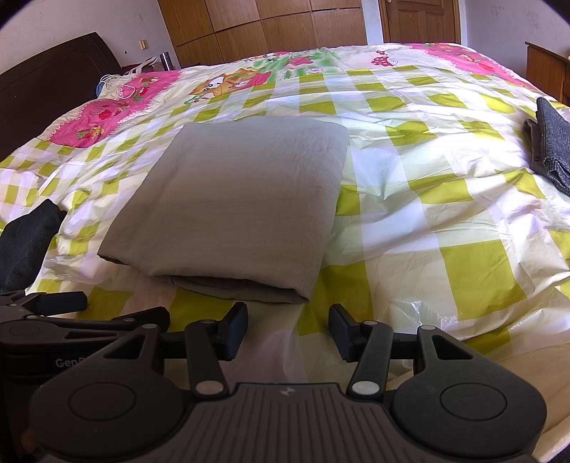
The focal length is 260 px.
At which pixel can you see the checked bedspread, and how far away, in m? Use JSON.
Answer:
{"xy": [445, 221], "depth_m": 0.191}

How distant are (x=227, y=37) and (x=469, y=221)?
2.508 m

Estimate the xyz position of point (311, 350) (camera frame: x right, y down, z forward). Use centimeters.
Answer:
(1.4, 5.9, 14.2)

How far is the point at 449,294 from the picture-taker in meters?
0.148

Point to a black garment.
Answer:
(25, 234)

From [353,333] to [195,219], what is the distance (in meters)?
0.166

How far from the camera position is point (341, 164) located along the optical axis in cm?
24.3

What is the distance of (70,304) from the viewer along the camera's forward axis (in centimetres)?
17.9

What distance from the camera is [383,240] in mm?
194

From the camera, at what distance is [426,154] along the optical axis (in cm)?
25.6

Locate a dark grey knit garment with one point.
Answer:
(550, 142)

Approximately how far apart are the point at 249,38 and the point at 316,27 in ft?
1.926

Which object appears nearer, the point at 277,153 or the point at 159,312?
the point at 159,312

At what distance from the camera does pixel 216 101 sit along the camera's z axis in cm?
55.5

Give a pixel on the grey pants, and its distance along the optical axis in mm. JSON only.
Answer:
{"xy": [242, 203], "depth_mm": 215}

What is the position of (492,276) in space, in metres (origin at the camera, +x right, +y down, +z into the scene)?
(0.144, 0.022, 0.146)

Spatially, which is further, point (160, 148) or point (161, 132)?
point (161, 132)

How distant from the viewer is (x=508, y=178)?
205mm

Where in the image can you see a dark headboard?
(53,82)

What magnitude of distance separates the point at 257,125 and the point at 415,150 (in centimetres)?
18.4

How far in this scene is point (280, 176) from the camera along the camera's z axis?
229 millimetres

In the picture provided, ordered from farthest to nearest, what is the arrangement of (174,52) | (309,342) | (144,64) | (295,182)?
1. (174,52)
2. (144,64)
3. (295,182)
4. (309,342)
